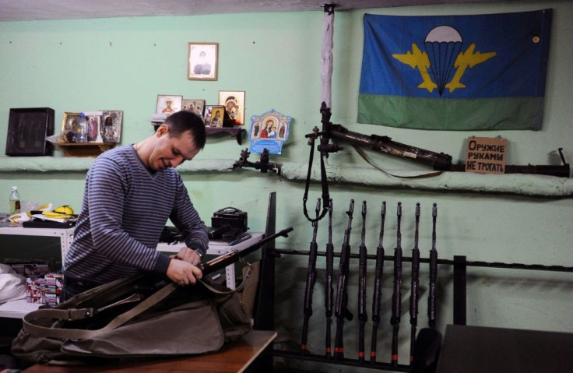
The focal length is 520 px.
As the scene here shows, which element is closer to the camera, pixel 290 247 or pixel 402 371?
pixel 402 371

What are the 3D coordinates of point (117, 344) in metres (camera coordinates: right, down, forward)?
(-0.44, 0.41, 1.35)

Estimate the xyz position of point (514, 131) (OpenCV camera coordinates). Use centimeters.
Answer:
(129, -31, 294)

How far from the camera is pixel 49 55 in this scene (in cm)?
352

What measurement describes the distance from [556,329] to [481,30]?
172cm

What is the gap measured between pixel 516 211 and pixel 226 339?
204 cm

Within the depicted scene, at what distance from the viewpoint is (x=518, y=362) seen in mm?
1040

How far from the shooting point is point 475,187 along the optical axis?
2.90 meters

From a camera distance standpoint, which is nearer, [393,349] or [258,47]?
[393,349]

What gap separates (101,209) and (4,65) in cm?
251

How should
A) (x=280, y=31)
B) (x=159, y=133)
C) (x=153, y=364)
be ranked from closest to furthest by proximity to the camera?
(x=153, y=364), (x=159, y=133), (x=280, y=31)

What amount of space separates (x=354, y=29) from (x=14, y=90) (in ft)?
7.64

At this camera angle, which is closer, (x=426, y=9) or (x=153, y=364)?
(x=153, y=364)

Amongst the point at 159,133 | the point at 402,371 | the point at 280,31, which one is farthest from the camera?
the point at 280,31

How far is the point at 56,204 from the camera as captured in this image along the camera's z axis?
3488 millimetres

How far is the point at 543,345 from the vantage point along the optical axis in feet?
3.77

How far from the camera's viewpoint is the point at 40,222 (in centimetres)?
280

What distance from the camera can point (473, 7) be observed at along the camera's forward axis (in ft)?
9.75

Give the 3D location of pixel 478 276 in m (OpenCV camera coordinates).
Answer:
(1.10, 0.52, 2.98)

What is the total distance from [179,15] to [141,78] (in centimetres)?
47

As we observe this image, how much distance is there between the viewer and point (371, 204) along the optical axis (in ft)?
10.2

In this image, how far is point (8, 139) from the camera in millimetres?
3488

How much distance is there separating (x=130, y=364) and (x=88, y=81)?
2564 millimetres
